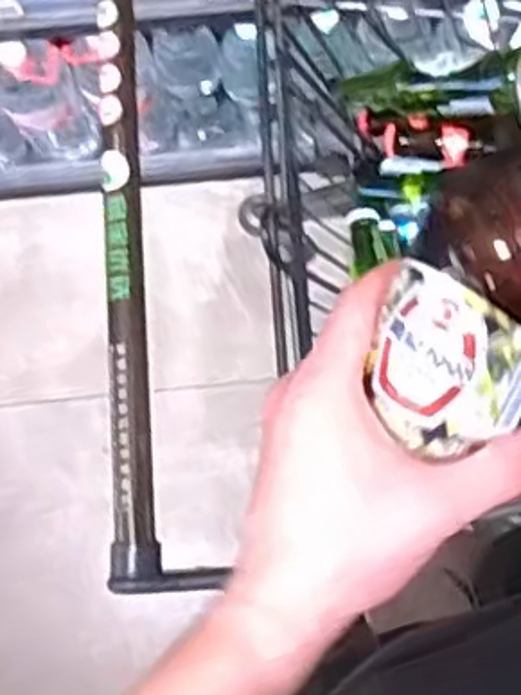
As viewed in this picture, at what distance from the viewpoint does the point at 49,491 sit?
1.579m

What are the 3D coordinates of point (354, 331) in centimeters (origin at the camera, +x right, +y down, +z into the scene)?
(3.8, -0.7, 40.3)

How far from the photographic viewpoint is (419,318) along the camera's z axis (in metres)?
0.380

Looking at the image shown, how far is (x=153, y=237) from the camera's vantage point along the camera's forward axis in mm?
1545

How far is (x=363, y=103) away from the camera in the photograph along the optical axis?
95.4 centimetres

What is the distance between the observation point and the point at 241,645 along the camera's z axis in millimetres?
373

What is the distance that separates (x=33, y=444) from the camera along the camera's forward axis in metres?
1.574

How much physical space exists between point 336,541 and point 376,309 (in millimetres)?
96

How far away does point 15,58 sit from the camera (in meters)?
1.179

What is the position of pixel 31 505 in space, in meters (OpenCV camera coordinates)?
(-0.346, 0.239, 1.572)

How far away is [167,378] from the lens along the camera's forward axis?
157.3 cm

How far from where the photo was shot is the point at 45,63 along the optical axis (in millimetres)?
1209

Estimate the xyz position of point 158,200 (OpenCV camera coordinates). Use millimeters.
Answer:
(-153, -225, 1534)
